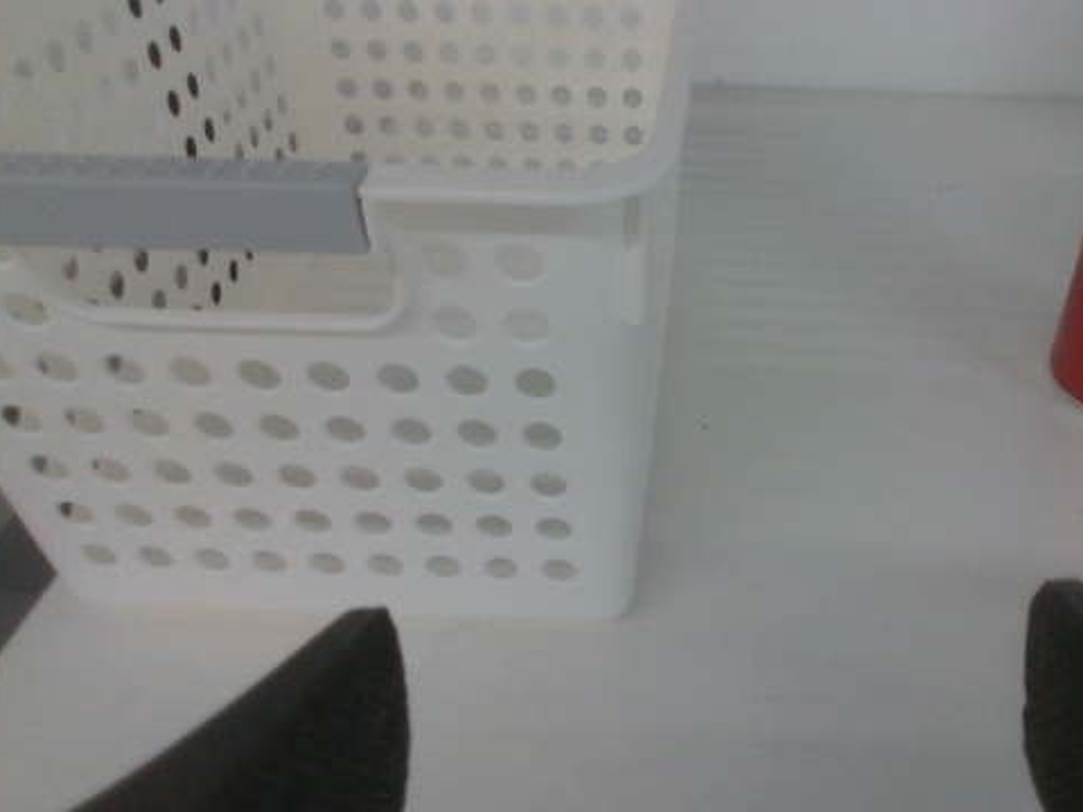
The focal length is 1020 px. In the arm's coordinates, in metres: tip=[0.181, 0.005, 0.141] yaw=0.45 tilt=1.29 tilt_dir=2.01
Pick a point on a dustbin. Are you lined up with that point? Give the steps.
Dustbin: pixel (357, 339)
Going straight down, the gripper lands: below the picture
Error right in the picture ~ -0.072 m
Error up in the picture ~ 0.100 m
Picture right, in the arm's axes = (cos(yaw), sin(yaw)) = (cos(0.45), sin(0.45)) = (0.900, 0.435)
Picture up, in the arm's axes = (-sin(yaw), cos(yaw)) = (-0.435, 0.900)
Move = error right * picture right + error up * picture up = -0.072 * (0.900, 0.435) + 0.100 * (-0.435, 0.900) = (-0.108, 0.059) m
New position = tip + move = (0.181, 0.005) + (-0.108, 0.059) = (0.073, 0.064) m
Distance to move = sqrt((-0.108)**2 + 0.059**2) = 0.123 m
Lined up (within 0.02 m)? 0.123 >= 0.02, so no
